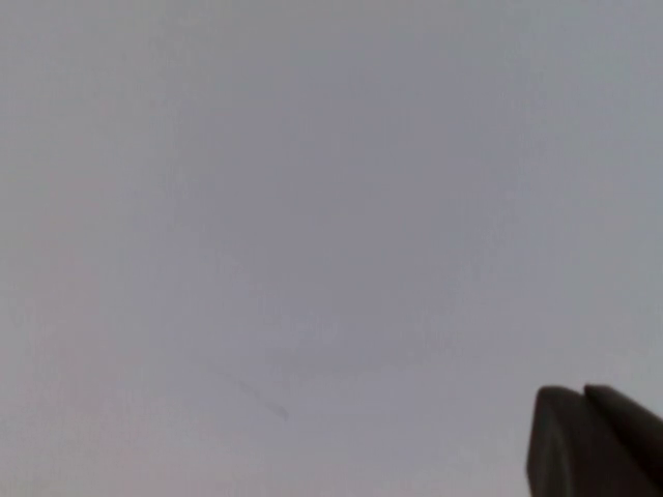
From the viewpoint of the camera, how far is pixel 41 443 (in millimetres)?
559

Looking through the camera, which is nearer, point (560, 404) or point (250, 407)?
point (560, 404)

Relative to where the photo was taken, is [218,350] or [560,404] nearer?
[560,404]

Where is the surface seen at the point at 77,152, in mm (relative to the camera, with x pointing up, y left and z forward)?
(87, 200, 502)

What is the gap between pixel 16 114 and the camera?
0.497m

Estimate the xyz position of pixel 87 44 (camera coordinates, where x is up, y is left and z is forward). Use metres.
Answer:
(0.166, 0.184, 0.482)

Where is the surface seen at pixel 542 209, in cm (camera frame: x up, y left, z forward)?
(4.0, -16.3, 48.3)

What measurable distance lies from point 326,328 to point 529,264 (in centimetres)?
16.9

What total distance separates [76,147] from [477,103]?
1.026ft

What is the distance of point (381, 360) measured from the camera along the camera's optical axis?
519mm

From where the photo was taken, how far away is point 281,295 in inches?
20.26

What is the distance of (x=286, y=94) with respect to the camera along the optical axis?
1.572 ft

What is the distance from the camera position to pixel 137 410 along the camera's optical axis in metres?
0.545

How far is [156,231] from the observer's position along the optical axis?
0.511m

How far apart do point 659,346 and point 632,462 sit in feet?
1.529

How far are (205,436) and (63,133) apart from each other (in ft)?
0.905

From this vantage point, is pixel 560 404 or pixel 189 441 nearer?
pixel 560 404

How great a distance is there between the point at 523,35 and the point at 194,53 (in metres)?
0.243

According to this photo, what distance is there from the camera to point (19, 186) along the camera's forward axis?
51.1cm

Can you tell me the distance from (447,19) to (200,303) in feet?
0.958

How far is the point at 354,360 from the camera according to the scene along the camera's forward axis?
521 millimetres
